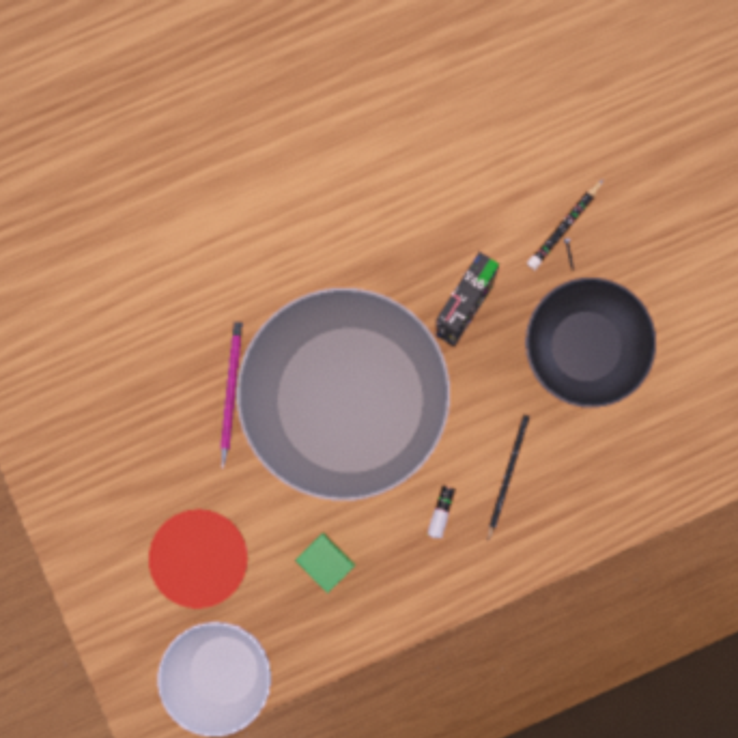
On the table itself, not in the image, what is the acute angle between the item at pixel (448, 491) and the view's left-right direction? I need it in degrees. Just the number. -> 73
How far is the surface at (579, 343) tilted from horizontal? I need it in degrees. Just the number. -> 0
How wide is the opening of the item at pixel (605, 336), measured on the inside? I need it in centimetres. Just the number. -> 12
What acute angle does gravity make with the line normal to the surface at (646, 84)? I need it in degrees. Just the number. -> 0
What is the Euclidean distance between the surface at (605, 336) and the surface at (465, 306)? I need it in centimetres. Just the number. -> 18
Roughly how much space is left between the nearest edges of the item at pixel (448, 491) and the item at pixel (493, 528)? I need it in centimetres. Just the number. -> 4
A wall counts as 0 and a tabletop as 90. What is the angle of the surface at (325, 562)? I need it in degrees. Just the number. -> 90
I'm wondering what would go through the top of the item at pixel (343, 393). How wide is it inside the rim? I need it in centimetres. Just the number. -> 19
